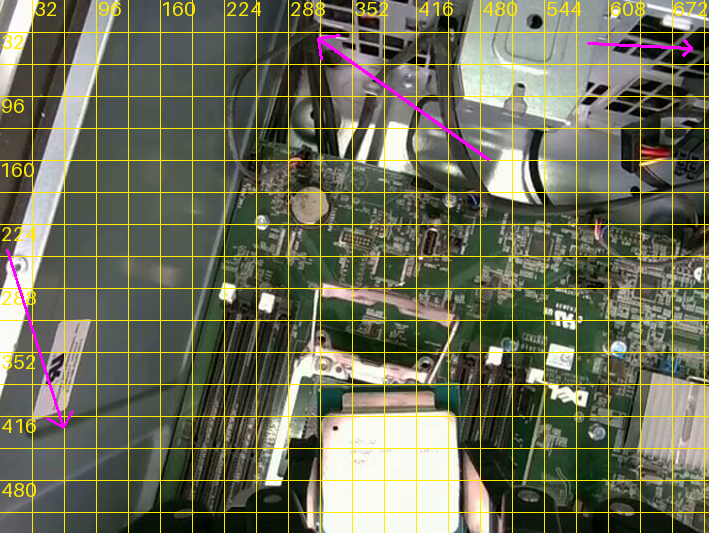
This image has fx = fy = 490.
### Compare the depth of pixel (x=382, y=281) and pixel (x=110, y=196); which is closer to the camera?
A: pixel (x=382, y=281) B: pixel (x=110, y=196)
B

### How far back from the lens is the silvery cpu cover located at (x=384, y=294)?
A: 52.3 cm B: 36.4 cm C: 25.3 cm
C

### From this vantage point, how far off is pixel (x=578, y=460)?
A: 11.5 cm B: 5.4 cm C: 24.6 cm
C

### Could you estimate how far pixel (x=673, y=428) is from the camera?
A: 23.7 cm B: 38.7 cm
A

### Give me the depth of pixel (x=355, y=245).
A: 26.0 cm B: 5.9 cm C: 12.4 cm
A

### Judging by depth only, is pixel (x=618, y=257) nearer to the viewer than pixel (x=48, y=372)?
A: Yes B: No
B

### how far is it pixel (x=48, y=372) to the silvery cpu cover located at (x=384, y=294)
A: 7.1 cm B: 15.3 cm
B

